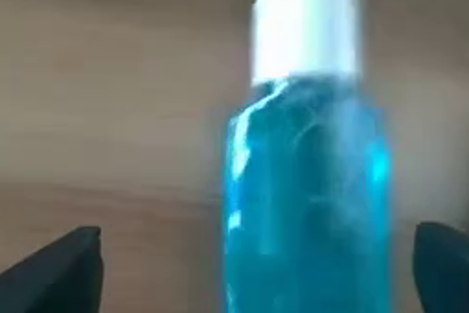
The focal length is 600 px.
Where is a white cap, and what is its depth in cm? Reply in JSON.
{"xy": [308, 30], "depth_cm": 10.8}
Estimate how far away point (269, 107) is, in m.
0.109
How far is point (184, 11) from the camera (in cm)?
12.7
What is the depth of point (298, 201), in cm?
10.7
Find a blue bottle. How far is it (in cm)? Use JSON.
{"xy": [308, 273], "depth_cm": 10.6}
